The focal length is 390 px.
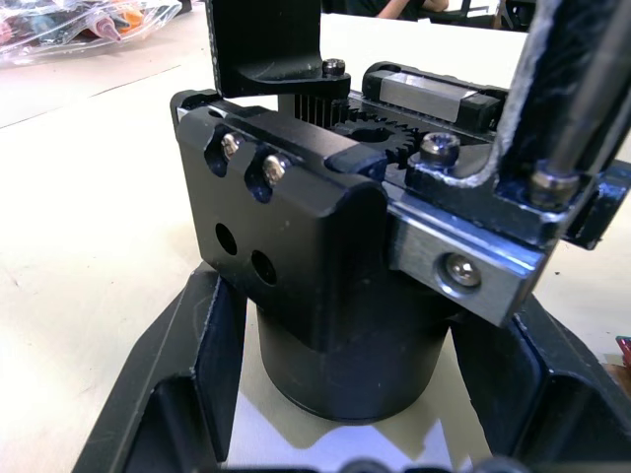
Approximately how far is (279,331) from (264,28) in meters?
0.060

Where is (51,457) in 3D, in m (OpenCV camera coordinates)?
(-0.056, 0.048, 0.080)

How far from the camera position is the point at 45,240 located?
13.8cm

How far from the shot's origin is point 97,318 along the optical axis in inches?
4.36

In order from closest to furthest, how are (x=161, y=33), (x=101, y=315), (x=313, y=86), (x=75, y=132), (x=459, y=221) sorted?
(x=459, y=221), (x=313, y=86), (x=101, y=315), (x=75, y=132), (x=161, y=33)

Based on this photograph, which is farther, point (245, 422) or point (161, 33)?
point (161, 33)

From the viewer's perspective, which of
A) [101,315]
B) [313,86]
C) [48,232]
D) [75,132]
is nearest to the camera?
[313,86]

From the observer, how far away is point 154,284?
123mm

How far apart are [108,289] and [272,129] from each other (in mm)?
90

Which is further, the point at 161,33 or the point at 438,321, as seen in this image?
the point at 161,33

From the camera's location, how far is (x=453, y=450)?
88 millimetres

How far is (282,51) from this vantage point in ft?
0.252

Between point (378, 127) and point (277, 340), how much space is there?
0.149 feet

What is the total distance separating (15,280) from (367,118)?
12.1cm

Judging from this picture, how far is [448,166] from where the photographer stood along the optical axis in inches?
2.21

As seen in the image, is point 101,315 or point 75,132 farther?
point 75,132

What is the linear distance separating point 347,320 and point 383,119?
4.0 cm

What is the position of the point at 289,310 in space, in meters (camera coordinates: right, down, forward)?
(-0.005, 0.013, 0.062)

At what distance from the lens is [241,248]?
6.5 centimetres

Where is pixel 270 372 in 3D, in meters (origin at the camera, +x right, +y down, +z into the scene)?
(-0.011, 0.033, 0.089)

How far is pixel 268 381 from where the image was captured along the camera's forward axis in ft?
0.312

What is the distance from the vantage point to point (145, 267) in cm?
12.9
